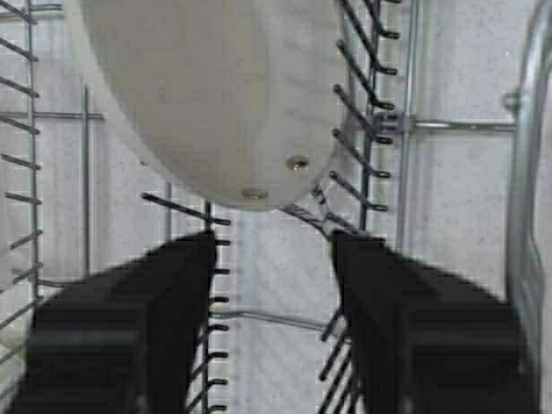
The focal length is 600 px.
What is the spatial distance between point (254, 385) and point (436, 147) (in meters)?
0.18

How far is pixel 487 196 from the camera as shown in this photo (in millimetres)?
314

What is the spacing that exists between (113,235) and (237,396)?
135 millimetres

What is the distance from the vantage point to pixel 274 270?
1.175ft

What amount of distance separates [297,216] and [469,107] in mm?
111

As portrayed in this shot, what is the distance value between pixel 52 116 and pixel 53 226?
0.08m

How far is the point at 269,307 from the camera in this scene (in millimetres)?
362

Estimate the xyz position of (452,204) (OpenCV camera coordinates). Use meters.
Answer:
(0.095, -0.001, 0.321)

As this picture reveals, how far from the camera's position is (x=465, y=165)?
1.041 feet

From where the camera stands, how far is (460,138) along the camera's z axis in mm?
317

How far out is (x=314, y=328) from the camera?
1.142ft

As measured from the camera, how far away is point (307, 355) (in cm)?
35.4

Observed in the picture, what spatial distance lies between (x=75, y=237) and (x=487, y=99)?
28.2cm

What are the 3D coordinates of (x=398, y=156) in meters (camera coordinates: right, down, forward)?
(0.067, -0.028, 0.327)

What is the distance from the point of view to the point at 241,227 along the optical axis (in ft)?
1.19

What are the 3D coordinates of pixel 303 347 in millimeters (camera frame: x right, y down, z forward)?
(16, 84, 355)

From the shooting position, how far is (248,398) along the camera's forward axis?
372mm

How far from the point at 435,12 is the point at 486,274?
0.14 meters
